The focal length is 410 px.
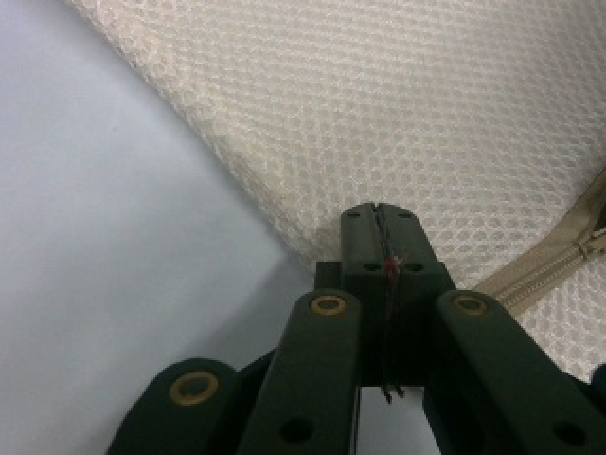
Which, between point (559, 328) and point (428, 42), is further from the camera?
point (428, 42)

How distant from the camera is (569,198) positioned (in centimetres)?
11.0

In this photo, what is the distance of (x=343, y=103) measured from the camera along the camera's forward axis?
0.125 metres

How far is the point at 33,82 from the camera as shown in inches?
5.08

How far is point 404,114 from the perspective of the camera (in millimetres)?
124

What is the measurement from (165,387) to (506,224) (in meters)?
0.086

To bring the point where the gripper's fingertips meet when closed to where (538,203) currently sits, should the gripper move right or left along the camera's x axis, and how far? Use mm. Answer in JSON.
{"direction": "right", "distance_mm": 45}

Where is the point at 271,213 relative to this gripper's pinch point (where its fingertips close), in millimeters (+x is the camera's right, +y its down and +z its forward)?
(-28, -6, 4)

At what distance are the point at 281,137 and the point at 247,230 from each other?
0.096 feet

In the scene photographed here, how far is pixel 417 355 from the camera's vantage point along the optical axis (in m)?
0.073

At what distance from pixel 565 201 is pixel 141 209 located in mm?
117

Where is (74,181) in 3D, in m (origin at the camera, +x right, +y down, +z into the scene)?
(-0.063, -0.013, 0.120)

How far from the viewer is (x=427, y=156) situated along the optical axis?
119mm

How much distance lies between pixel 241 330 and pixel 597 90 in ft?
0.427

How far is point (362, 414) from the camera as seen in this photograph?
10.1 centimetres

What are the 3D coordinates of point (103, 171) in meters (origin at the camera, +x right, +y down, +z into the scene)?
(-0.056, -0.016, 0.121)

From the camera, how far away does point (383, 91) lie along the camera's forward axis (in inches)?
4.97

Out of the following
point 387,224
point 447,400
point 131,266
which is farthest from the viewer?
point 131,266

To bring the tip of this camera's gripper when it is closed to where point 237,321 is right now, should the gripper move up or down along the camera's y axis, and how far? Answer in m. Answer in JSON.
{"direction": "down", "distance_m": 0.022}

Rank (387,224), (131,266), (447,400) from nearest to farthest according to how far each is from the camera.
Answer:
(447,400) < (387,224) < (131,266)

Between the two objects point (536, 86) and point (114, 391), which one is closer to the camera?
point (114, 391)

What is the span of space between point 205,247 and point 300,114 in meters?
0.048

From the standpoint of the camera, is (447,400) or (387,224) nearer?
(447,400)

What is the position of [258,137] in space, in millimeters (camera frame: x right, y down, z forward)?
(-13, -26, 121)

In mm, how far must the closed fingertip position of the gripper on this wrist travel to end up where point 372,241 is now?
27

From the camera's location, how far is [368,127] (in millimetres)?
122

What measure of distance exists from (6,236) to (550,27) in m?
0.180
